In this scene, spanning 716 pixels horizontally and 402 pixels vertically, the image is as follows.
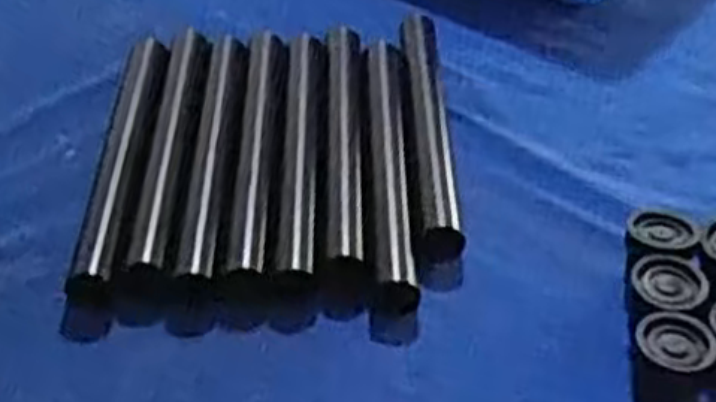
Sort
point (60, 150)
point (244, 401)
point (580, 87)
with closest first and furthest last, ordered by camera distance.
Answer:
point (244, 401) < point (60, 150) < point (580, 87)

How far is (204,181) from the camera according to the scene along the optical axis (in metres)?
0.58

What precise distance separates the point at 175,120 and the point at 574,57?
0.911 feet

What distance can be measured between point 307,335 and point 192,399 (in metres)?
0.07

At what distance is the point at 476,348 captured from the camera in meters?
0.52

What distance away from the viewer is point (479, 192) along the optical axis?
60.2 centimetres

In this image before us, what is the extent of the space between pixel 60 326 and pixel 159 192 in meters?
0.09

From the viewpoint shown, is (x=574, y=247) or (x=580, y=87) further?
(x=580, y=87)

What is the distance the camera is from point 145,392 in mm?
489

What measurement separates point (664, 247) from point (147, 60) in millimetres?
330

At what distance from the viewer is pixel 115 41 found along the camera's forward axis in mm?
701

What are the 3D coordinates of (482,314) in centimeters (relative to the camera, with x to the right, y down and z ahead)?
(6.2, 5.7, 53.8)

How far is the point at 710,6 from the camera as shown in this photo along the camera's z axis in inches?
30.90

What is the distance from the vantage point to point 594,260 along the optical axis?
0.57 m

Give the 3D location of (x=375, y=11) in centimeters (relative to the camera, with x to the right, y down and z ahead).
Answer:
(1.3, -13.8, 77.5)

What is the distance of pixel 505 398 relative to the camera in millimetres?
499

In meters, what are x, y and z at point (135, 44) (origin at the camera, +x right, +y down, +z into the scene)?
(-0.142, -0.100, 0.678)

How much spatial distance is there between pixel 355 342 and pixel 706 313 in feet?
0.54

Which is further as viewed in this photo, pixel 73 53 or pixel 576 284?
pixel 73 53

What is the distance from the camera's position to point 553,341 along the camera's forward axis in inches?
20.85

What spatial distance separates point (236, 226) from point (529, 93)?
0.23 metres

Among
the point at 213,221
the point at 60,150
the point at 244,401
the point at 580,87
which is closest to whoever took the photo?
the point at 244,401

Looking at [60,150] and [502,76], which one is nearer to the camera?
[60,150]
